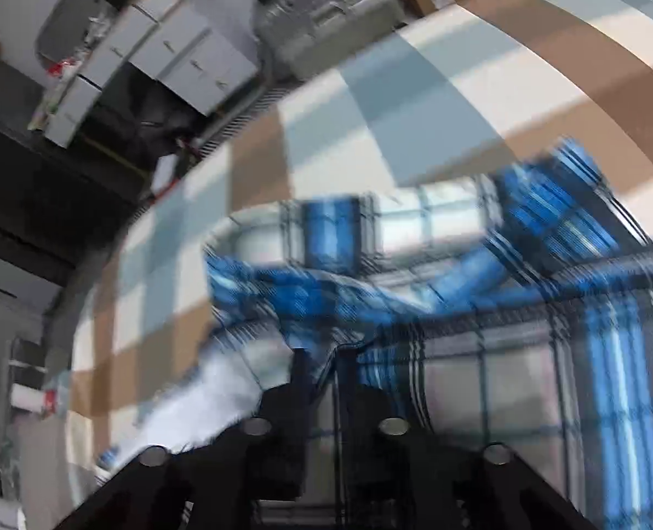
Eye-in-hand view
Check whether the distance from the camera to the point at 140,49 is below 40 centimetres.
no
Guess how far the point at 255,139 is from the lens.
28.5 centimetres
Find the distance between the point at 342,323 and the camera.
11.4 centimetres
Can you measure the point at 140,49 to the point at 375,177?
132.1 centimetres
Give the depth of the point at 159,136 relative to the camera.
136.7 centimetres
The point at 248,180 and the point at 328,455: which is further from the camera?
the point at 248,180
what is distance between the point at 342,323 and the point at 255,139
22.7 centimetres
